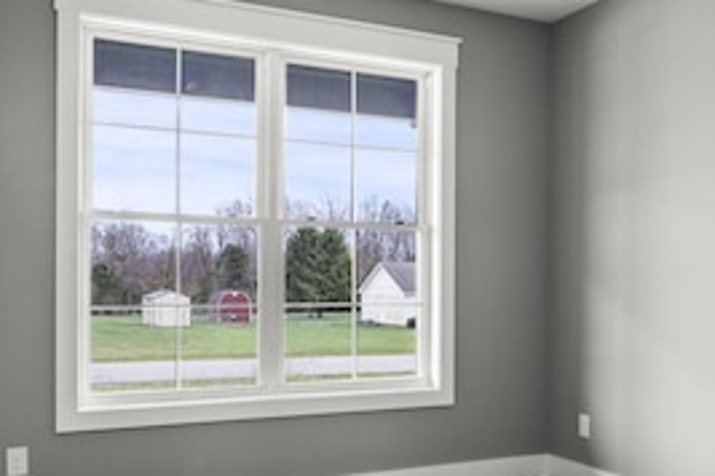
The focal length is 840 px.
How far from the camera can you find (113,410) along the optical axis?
3.88 meters

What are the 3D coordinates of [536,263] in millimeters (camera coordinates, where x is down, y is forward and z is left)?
(159, 4927, -1071)

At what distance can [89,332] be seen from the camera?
13.0 feet

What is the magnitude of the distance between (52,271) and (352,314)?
153 cm

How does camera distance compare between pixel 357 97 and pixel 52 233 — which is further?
pixel 357 97

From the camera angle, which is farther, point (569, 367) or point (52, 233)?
point (569, 367)

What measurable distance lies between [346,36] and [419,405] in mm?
2002

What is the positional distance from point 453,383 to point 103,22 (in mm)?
2558

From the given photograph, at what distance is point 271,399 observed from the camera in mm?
4186

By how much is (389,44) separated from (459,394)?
6.43ft

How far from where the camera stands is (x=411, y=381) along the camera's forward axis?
4642mm

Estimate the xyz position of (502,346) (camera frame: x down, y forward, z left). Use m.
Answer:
(0.64, 4.81, -0.85)

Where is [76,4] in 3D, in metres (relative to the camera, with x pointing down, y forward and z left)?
(-1.04, 3.92, 1.25)

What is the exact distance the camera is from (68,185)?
153 inches

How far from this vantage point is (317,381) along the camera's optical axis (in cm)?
441

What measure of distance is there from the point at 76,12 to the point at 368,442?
99.3 inches

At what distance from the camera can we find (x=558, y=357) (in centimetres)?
483

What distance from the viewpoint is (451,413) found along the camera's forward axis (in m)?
4.62

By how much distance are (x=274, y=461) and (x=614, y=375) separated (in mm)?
1841

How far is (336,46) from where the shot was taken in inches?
175
